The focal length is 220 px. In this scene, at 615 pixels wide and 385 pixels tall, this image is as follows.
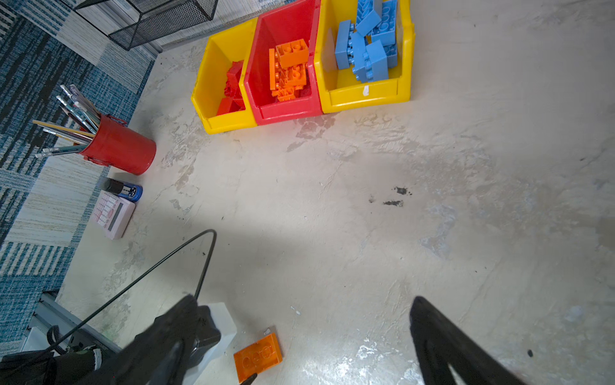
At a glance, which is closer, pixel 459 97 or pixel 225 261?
pixel 459 97

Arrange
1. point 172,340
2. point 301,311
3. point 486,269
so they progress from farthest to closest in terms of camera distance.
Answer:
point 301,311, point 486,269, point 172,340

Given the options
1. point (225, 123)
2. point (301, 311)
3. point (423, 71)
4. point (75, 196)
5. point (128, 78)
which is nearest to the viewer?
point (301, 311)

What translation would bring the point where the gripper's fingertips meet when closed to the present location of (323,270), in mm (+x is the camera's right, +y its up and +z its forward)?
(26, -49, 197)

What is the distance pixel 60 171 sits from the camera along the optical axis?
566 millimetres

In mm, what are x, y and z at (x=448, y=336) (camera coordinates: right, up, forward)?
(48, -45, 72)

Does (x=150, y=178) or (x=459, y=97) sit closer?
(x=459, y=97)

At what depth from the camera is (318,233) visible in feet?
1.02

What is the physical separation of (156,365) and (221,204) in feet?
1.14

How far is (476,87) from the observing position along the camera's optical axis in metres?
0.28

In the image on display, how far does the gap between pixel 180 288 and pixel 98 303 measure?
0.24 meters

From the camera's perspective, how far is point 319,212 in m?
0.32

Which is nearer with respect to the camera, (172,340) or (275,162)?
(172,340)

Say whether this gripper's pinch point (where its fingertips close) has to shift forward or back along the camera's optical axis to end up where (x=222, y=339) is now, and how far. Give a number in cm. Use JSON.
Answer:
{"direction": "forward", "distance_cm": 10.6}

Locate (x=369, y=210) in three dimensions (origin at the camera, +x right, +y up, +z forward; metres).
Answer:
(0.089, -0.025, 0.291)

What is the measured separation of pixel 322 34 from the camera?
12.15 inches

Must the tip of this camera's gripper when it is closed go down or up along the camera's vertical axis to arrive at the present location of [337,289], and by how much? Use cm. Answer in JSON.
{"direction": "down", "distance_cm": 6.7}

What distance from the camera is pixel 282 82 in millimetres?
389

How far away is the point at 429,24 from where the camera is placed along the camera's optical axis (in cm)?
33.8

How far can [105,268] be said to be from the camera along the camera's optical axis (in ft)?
1.58

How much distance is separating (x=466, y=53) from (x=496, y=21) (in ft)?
0.18

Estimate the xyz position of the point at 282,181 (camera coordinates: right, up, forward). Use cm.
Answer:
(-3.6, 1.5, 36.3)

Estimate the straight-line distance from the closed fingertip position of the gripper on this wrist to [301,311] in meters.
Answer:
0.21

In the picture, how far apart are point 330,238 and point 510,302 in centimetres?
19.4

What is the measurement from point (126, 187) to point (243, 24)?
0.42 metres

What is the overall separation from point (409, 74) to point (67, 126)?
2.696 feet

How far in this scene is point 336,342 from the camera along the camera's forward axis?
0.26 metres
